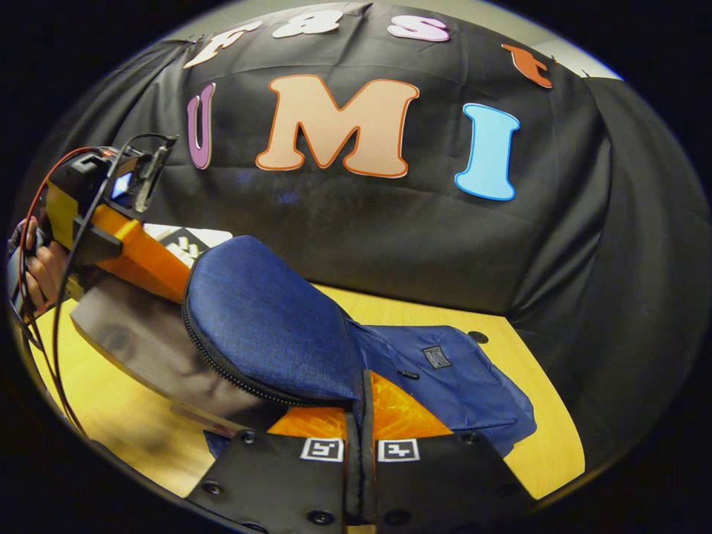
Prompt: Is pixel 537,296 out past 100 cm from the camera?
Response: no

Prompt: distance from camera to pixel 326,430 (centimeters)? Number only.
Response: 7.4

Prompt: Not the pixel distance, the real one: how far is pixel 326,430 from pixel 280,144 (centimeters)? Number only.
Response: 64.0

